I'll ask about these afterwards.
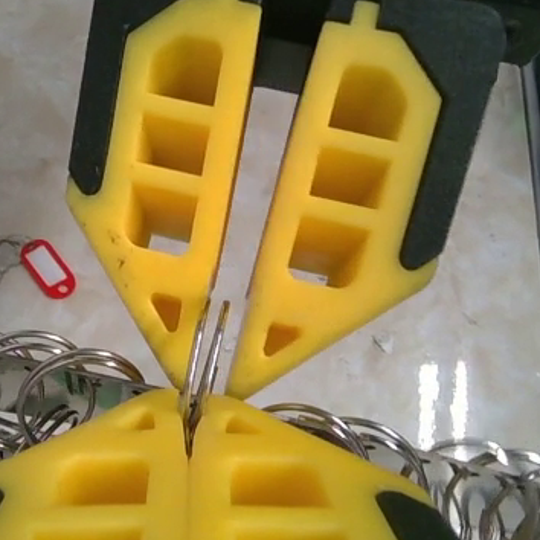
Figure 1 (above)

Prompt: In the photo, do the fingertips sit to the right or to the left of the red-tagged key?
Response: right

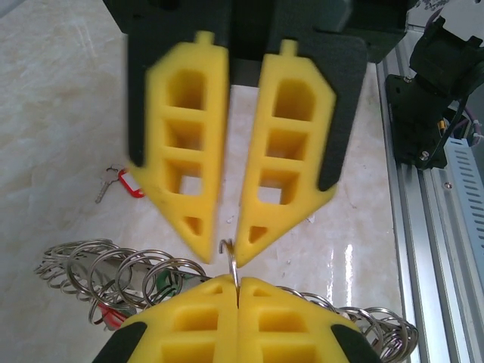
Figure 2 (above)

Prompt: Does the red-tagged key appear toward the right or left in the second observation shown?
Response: left

